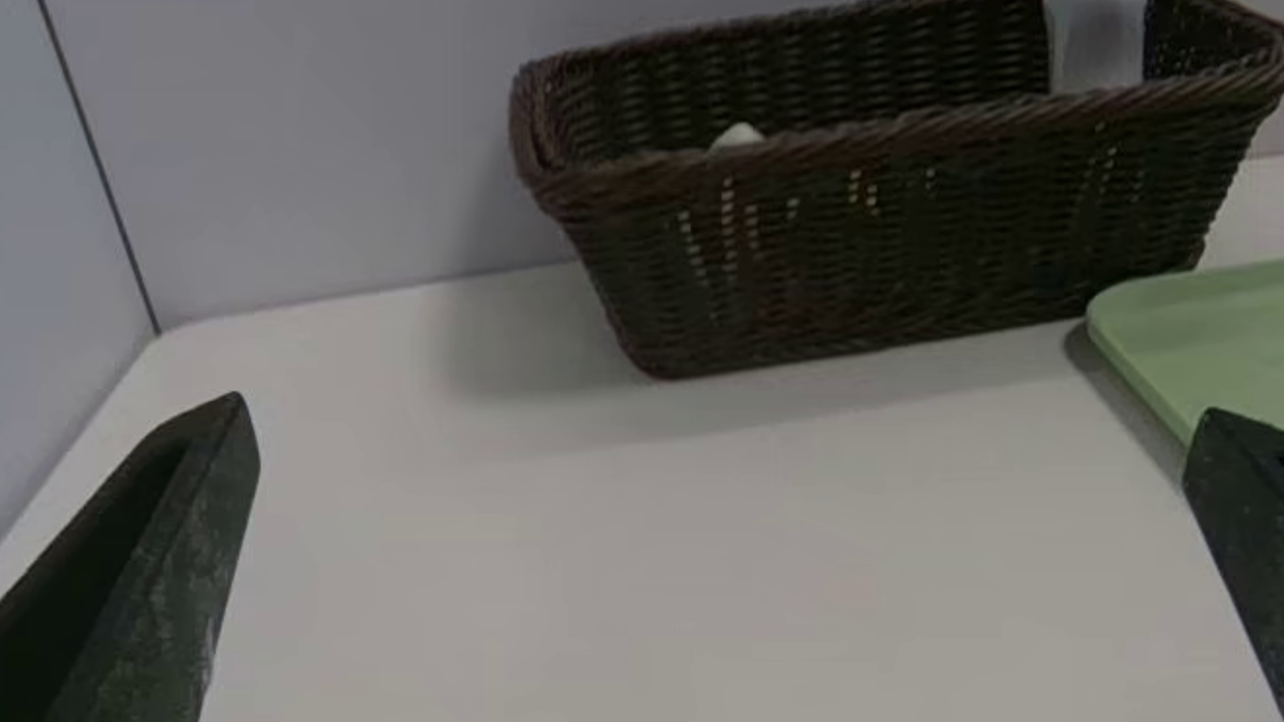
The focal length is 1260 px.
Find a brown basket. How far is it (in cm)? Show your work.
Location: (901, 195)
Edges: (564, 224), (1269, 112)
Apparent size = √((1269 − 564)² + (224 − 112)²) = 714 px
Real size ≈ 25.7 cm
Distance from the camera = focal length × real size ÷ apparent size = 1260 × 25.7 ÷ 714 = 45.4 cm
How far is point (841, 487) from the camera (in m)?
0.422
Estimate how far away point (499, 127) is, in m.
0.627
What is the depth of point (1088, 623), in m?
0.338
